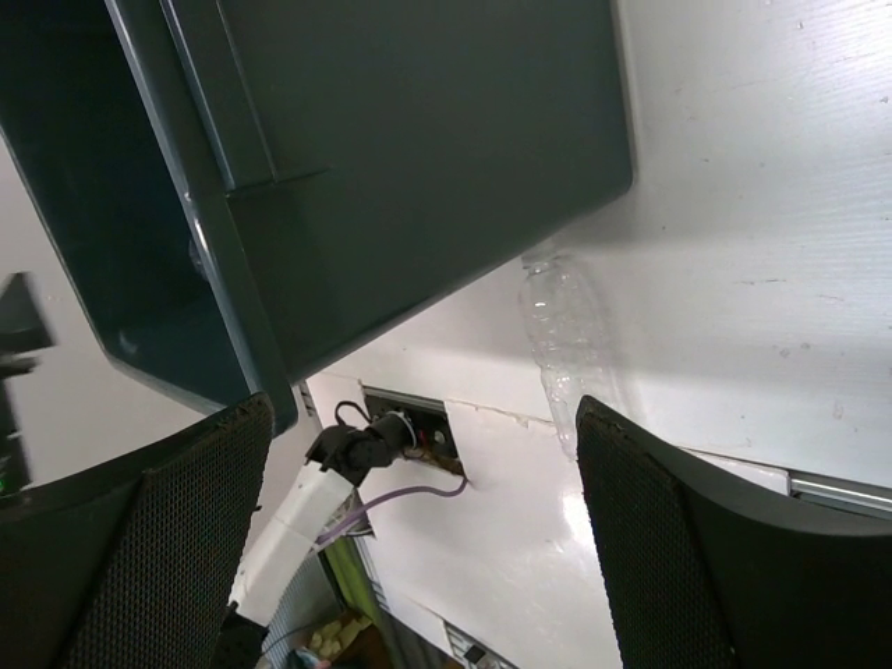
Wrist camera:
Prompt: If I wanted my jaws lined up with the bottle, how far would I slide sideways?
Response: right 11.3 centimeters

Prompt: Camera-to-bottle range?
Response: around 50.0 centimeters

